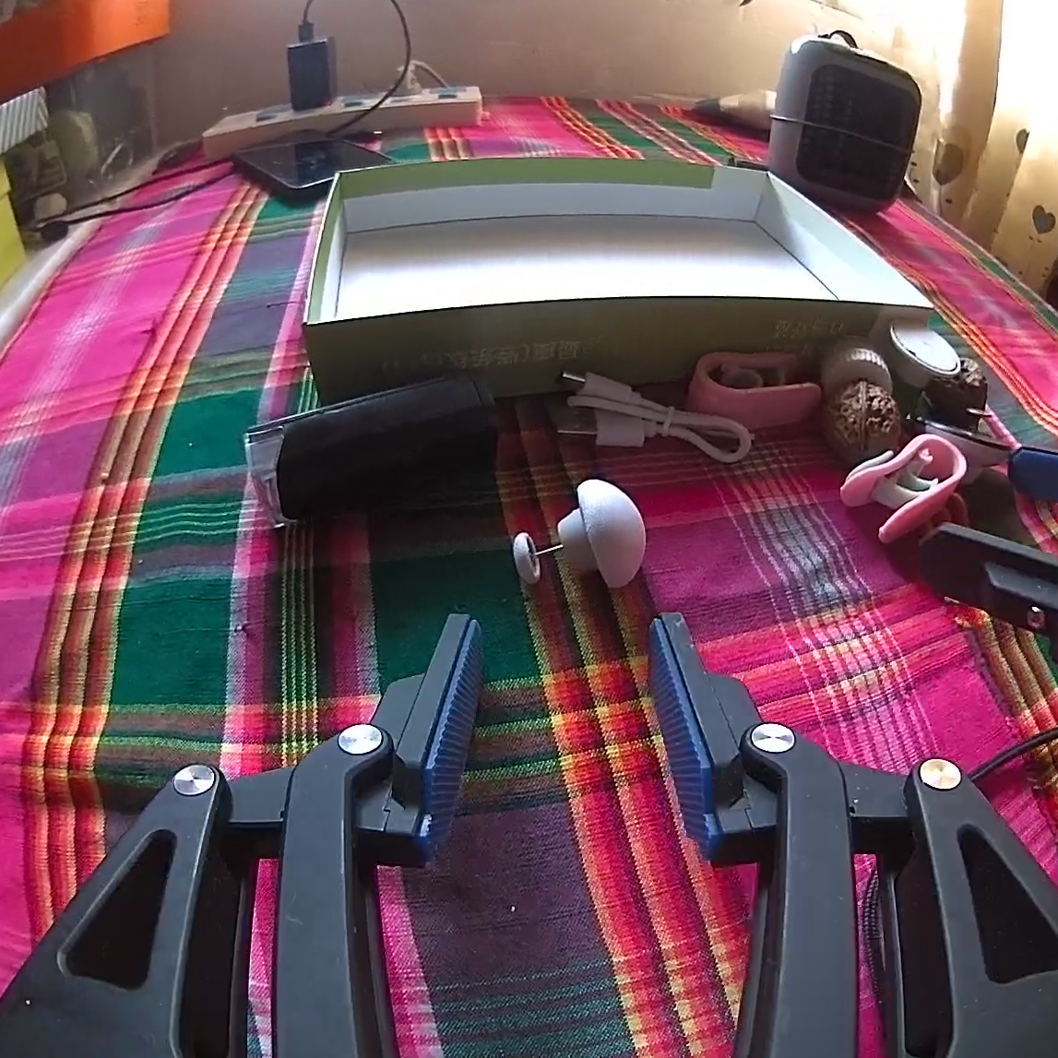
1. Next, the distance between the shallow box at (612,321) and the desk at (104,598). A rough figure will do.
~17 centimetres
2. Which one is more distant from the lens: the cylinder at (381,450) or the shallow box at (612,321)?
the shallow box
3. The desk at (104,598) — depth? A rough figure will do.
~12 centimetres
